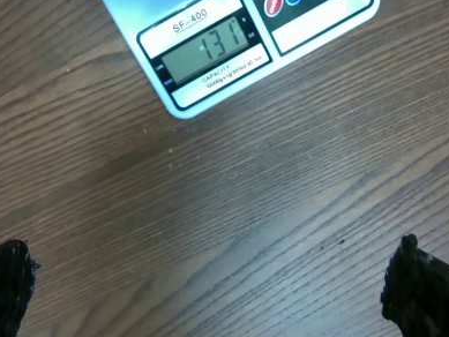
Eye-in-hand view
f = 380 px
How far does the scale seen at [223, 13] sit from the gripper fingertips?
About 6.7 inches.

